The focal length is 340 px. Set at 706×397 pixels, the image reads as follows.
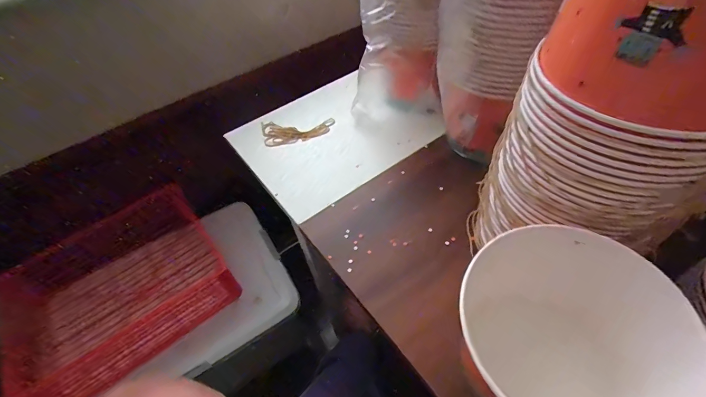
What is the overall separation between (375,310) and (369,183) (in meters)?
0.211

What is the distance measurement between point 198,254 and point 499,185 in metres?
0.650

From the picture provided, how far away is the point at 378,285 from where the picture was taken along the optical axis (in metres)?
0.435

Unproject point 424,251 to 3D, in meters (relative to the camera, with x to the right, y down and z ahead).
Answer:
(0.097, 0.072, 0.460)

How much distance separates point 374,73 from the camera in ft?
1.910

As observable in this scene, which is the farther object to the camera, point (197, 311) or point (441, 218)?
point (197, 311)

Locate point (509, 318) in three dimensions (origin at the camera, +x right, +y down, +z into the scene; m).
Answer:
(0.174, 0.133, 0.375)

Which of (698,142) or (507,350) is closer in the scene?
(698,142)

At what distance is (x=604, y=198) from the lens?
0.277m

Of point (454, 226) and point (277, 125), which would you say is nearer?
point (454, 226)

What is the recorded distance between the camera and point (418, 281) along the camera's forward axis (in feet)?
1.432

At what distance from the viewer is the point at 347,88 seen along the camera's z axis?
720 mm

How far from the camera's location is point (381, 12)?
518mm

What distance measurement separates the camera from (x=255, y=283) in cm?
91.5

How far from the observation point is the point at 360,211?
1.669ft

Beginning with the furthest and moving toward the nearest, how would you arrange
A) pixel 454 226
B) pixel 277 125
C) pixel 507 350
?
pixel 277 125 → pixel 454 226 → pixel 507 350

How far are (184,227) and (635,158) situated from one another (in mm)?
708

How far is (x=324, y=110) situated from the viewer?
702mm

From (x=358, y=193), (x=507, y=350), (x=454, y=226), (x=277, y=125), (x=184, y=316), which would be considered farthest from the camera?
(x=184, y=316)

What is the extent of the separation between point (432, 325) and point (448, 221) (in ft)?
0.483

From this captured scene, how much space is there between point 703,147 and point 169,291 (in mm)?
865

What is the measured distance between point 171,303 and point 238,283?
0.160m

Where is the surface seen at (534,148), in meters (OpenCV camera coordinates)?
(0.157, -0.044, 0.293)
